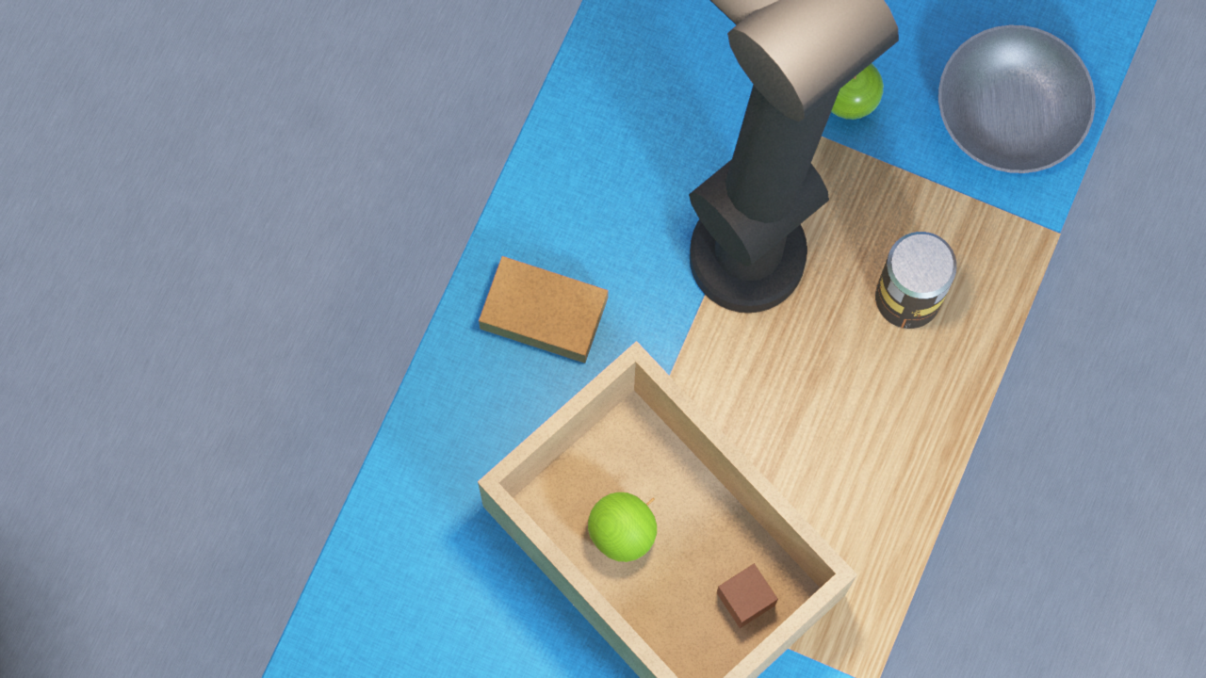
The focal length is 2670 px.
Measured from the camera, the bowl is 2.69 m away.
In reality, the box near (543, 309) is 0.08 m wide.
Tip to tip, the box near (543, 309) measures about 0.11 m.
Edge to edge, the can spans 0.06 m.
